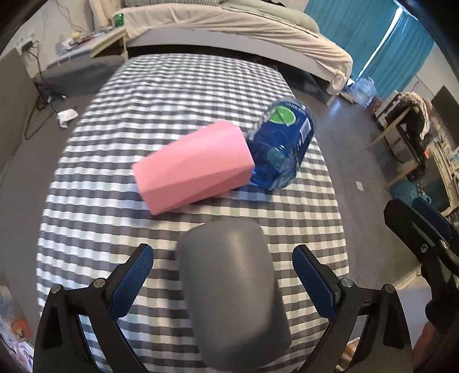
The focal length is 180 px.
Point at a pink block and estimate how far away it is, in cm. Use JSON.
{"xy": [211, 161], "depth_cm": 13.8}
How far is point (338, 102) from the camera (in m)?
1.467
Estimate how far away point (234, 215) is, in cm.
18.2
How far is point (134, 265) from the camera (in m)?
0.083
